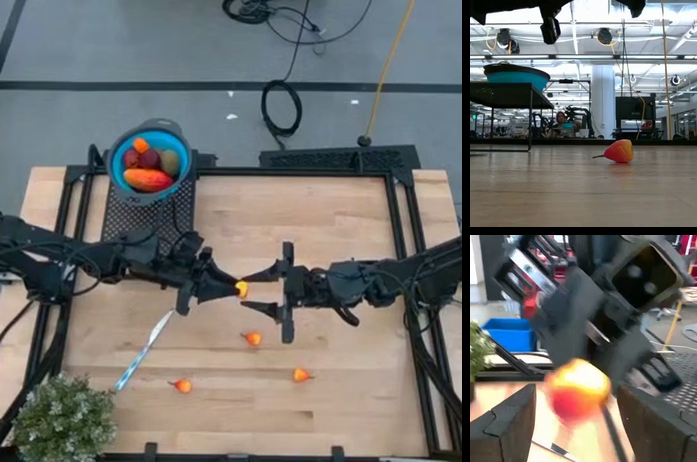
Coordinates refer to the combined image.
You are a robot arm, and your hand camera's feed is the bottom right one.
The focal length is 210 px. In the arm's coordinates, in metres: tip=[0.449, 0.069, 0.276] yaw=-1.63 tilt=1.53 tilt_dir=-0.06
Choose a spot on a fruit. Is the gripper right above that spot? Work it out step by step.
Fruit: at (578, 388)
Spot straight below the gripper: (576, 391)
Error right in the image ≈ 0.000 m
Error up in the image ≈ -0.007 m
Image right, in the arm's axes = (cos(yaw), sin(yaw)) = (cos(-1.63), sin(-1.63)) = (-0.059, -0.998)
Image up, in the arm's axes = (-sin(yaw), cos(yaw)) = (0.998, -0.059)
Move = error right · image right + error up · image up = 0.000 · (-0.059, -0.998) + (-0.007) · (0.998, -0.059) = (-0.007, 0.000) m
Goal = tip + move = (0.449, 0.069) + (-0.007, 0.000) = (0.442, 0.069) m
Distance to move = √((-0.007)² + 0.000²) = 0.007 m
Lined up (within 0.02 m)? 0.007 < 0.02, so yes
